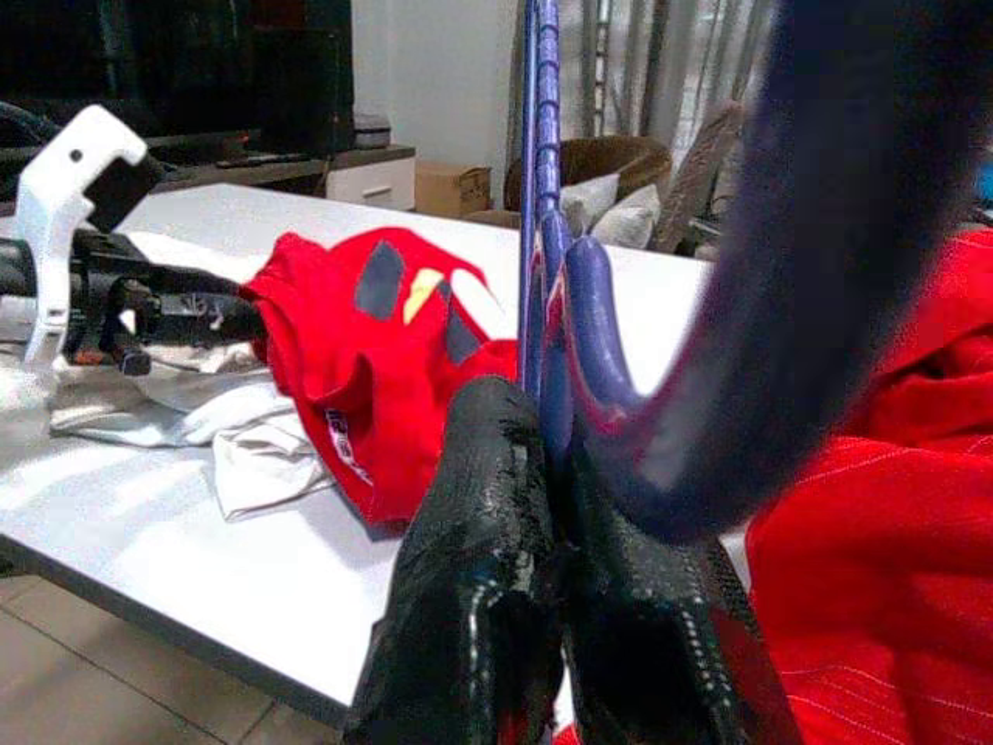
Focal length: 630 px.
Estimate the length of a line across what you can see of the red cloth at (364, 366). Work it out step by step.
Physical size: about 11.0 cm
Opposite edges: (296, 407), (463, 308)
Apparent size = sqrt((463 - 296)^2 + (407 - 308)^2) = 194 px
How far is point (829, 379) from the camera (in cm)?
4.2
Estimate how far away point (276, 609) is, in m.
0.244
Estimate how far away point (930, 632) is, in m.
0.173
